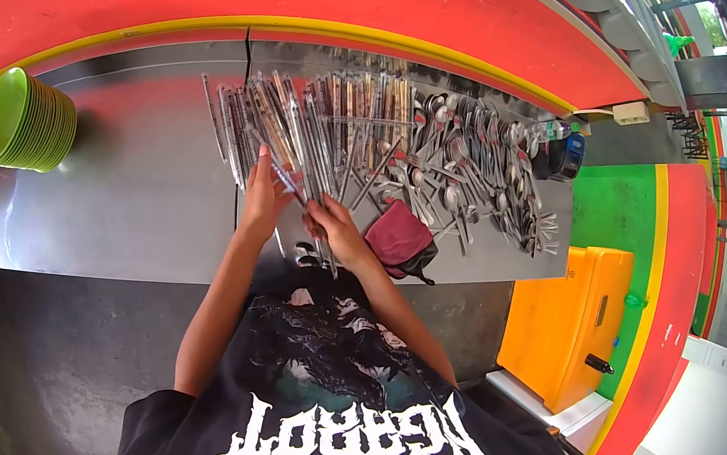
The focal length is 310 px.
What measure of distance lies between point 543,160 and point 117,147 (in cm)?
111.6

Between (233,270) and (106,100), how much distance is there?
56.1 cm

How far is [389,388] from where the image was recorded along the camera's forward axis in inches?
10.51

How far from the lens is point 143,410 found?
0.219 m

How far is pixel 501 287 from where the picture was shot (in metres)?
1.864

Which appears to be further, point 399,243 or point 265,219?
point 399,243

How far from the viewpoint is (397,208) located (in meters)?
0.634

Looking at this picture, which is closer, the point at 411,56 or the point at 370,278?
the point at 370,278

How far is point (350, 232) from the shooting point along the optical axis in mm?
440

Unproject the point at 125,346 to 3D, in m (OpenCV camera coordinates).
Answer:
(-1.199, 0.602, 1.109)

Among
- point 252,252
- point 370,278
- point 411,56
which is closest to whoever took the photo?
point 252,252

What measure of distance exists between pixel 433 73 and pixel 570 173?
51.8 cm

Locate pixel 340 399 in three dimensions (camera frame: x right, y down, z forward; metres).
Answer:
(-0.017, 0.152, 0.238)

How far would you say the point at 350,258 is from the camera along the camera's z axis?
450 millimetres

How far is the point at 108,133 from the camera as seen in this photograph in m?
0.479

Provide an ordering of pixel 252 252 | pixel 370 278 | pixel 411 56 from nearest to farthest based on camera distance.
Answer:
pixel 252 252
pixel 370 278
pixel 411 56

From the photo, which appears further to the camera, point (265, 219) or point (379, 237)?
point (379, 237)

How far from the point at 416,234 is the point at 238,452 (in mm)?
527

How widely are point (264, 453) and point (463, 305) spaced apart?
1.762 m

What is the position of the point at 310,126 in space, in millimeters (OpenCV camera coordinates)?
(-102, -202, 577)

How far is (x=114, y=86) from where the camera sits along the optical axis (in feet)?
1.534

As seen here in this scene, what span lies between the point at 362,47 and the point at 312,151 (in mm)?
260

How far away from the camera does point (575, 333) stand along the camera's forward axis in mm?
1262
